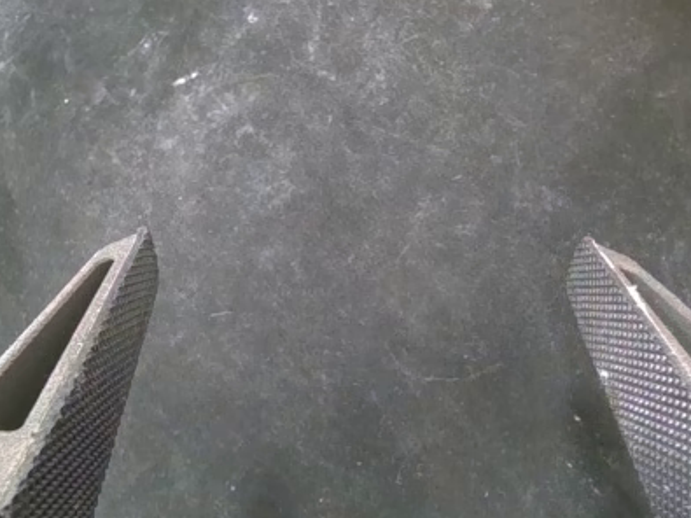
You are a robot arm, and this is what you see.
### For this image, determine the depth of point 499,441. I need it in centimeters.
roughly 16.6 centimeters

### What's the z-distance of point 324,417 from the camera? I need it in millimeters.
roughly 183 millimeters

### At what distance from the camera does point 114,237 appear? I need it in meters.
roughly 0.222 meters

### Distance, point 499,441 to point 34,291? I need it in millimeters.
roughly 185 millimeters

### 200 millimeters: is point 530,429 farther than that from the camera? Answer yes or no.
no

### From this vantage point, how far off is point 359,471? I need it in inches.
roughly 6.9 inches

